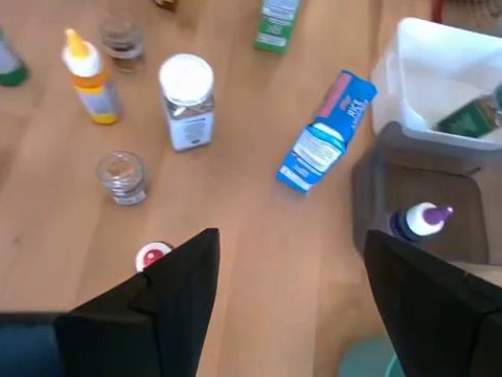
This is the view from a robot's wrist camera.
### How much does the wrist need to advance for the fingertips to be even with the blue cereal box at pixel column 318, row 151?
7.5 inches

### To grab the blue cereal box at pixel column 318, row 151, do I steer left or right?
Right

